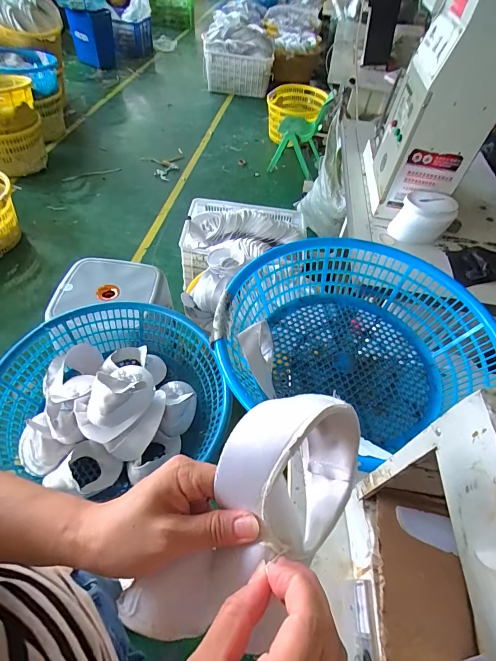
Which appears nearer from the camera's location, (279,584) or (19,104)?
(279,584)

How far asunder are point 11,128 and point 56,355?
195.3 centimetres

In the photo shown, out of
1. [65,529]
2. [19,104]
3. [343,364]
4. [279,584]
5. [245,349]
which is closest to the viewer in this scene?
[279,584]

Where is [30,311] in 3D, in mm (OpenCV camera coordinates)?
(-1012, -87, 1625)

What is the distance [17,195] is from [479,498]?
8.956ft

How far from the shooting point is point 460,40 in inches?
26.83

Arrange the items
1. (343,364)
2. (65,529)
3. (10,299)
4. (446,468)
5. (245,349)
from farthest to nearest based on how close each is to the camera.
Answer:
(10,299) → (343,364) → (245,349) → (446,468) → (65,529)

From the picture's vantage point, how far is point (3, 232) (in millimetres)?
1744

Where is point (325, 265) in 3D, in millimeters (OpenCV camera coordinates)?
(180, -152, 816)

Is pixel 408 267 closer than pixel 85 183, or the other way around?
pixel 408 267

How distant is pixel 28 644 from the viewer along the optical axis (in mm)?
245

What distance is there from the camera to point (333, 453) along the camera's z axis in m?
0.279

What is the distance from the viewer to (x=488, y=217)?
1.053 metres

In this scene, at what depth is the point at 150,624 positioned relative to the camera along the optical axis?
222 millimetres

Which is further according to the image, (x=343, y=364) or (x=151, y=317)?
(x=151, y=317)

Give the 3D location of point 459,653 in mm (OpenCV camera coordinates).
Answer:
(244, 372, 403)

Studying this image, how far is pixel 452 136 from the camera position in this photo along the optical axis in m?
0.810

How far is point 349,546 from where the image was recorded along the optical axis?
0.530 metres

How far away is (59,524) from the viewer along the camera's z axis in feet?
0.794

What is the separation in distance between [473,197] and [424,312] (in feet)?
1.815

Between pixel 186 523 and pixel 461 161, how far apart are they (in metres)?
1.000

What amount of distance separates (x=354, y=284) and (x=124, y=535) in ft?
2.421

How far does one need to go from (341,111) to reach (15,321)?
1823 millimetres
